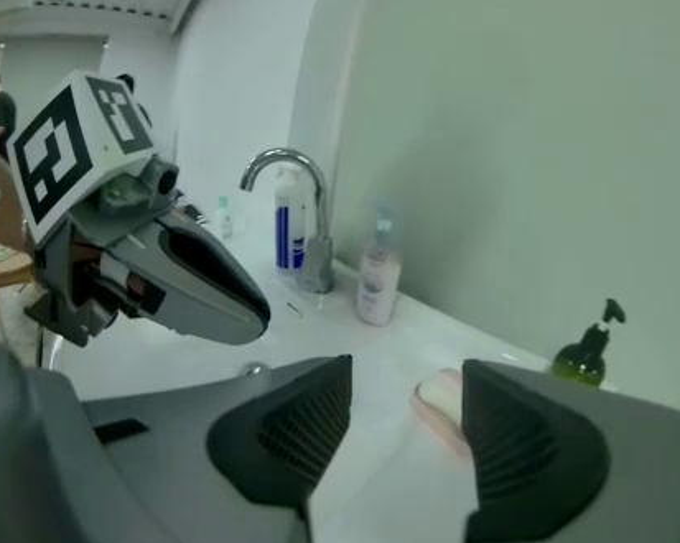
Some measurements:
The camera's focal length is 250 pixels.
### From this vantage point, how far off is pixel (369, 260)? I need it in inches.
14.2

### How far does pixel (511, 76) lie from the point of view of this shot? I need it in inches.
12.5

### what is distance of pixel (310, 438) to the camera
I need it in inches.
3.1

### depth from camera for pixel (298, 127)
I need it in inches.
23.4

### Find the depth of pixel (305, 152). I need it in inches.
25.1

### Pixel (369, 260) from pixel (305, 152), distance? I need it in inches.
17.2

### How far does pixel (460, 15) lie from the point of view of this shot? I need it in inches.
13.3

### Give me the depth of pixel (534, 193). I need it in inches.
14.1

